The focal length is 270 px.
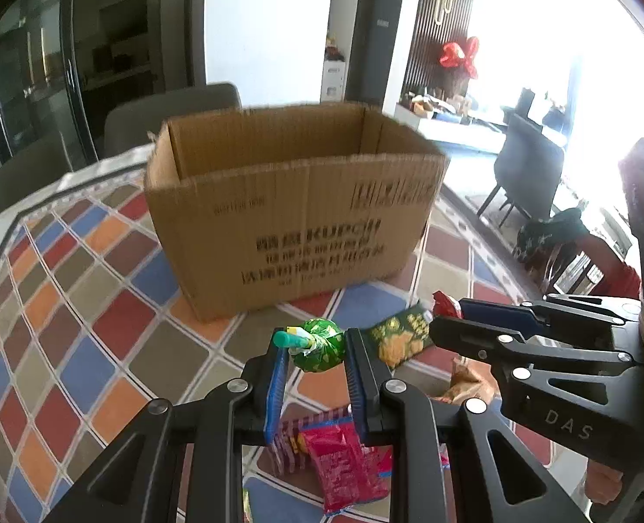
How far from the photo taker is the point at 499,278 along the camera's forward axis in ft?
1.046

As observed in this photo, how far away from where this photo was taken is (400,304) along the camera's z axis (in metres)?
0.278

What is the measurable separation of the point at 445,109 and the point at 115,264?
259.8cm

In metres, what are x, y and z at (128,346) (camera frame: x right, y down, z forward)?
(-0.193, 0.084, 0.207)

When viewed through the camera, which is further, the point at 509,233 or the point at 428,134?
the point at 428,134

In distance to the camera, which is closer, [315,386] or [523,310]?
[523,310]

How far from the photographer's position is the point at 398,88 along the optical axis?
2.113 metres

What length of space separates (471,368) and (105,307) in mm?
381

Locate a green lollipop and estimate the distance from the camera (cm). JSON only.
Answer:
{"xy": [321, 349], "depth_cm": 10.8}

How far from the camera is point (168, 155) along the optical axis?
203 mm

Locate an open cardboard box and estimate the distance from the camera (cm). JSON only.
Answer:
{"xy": [293, 216], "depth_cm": 17.9}

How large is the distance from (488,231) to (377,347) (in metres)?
0.299

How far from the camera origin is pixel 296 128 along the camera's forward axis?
0.878 feet

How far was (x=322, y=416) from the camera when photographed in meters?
0.187

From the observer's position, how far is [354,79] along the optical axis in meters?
2.847

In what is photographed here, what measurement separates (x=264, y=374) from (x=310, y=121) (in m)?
0.266

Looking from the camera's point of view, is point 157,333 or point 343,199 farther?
point 157,333

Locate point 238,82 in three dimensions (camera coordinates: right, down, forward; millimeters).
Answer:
(-401, -878, 1046)

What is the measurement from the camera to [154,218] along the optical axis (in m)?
0.138
